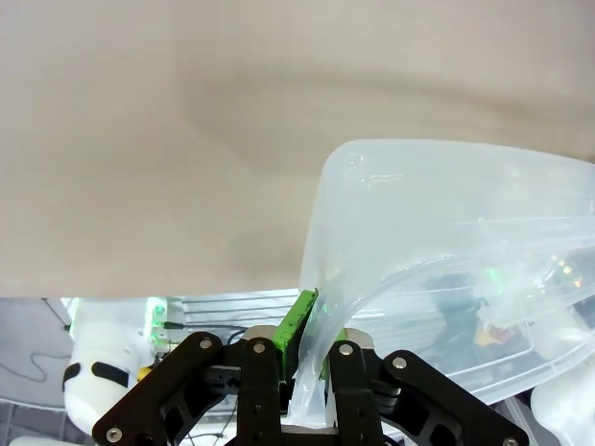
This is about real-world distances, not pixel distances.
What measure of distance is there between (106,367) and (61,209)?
0.242 meters

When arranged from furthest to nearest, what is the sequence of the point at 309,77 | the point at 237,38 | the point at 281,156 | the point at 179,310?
the point at 179,310
the point at 281,156
the point at 309,77
the point at 237,38

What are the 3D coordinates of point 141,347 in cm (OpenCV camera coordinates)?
(-24.7, 19.8, 49.0)

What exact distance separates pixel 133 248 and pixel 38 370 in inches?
98.88

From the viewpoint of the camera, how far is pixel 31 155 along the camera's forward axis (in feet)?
0.842

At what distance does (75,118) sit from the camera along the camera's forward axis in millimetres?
250

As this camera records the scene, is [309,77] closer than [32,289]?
Yes

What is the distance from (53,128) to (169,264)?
189 millimetres

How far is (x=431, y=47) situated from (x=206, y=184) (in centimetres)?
24.1

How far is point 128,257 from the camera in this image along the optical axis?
1.138 feet

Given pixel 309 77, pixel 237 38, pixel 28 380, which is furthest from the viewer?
pixel 28 380

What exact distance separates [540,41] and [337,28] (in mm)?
233

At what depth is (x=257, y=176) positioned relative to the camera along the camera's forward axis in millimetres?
319

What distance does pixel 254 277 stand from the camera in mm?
395

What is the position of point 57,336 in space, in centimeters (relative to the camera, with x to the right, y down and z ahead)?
(-145.2, 68.2, 167.1)

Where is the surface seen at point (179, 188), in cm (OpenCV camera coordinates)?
(-10.9, -3.2, 31.0)

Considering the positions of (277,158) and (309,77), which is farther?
(277,158)

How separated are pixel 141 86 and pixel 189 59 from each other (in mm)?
46

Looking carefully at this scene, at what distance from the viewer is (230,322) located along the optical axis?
65.3cm

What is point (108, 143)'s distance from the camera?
0.888ft

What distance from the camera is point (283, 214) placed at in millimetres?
349

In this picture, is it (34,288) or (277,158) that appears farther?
(34,288)

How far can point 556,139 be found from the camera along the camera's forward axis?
13.81 inches
